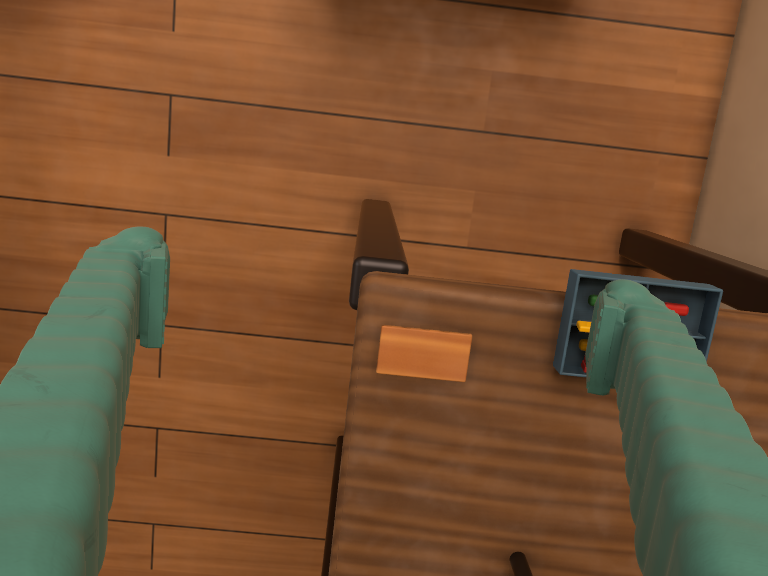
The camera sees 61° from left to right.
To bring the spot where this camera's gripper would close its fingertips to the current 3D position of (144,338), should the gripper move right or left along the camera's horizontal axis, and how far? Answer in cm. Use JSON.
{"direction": "left", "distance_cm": 9.5}

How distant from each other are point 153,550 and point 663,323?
1.552 m

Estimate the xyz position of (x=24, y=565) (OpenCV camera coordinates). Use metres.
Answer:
(-0.043, 0.033, 0.079)

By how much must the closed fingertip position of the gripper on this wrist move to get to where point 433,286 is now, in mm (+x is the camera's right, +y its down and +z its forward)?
(50, -9, 338)

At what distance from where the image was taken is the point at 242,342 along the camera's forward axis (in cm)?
141.9

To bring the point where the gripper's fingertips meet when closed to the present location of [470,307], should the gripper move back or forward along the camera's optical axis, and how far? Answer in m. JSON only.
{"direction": "forward", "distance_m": 0.337}

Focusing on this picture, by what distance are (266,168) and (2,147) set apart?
1.743 ft

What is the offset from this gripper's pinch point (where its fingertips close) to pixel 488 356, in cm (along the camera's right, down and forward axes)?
(10.5, 6.1, 34.9)

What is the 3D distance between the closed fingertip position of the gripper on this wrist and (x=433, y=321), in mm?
344

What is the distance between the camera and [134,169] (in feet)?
4.375

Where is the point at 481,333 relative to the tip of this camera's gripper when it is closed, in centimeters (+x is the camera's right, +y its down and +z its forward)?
(9.8, 3.8, 34.3)

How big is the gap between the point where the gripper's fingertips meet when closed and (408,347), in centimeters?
34.4

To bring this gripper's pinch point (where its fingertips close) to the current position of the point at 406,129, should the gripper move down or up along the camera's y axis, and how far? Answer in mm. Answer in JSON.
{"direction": "up", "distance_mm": 329}

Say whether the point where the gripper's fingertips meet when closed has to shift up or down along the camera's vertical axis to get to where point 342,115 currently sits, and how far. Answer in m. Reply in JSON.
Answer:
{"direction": "up", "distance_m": 0.355}

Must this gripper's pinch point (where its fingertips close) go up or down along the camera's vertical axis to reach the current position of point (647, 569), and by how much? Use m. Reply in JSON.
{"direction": "down", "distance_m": 0.049}

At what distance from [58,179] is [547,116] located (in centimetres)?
100.4

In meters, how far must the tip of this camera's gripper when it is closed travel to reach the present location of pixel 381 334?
0.338

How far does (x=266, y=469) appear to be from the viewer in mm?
1487

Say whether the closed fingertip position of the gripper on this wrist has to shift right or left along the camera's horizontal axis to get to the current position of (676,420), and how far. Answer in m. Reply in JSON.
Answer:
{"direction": "right", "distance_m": 0.070}

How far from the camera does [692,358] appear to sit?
0.680 ft
